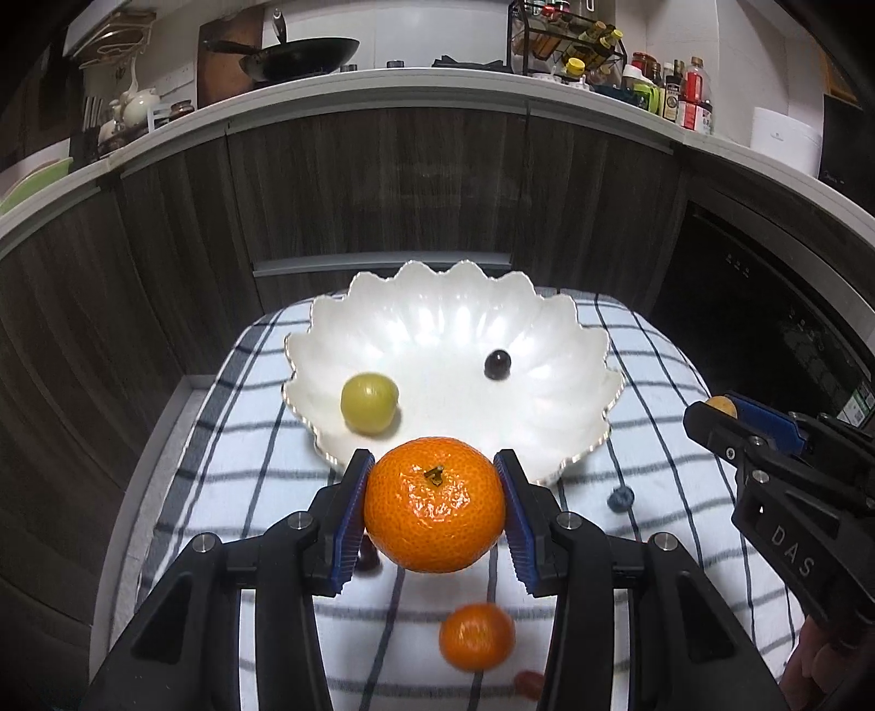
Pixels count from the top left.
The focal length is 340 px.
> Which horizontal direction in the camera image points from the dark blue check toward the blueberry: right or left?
Right.
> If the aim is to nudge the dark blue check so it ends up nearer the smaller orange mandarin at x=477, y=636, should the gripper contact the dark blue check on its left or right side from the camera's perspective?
Left.
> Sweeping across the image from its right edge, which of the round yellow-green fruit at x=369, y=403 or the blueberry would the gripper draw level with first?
The blueberry.
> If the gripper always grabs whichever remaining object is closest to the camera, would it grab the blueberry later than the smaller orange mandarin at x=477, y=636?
Yes.
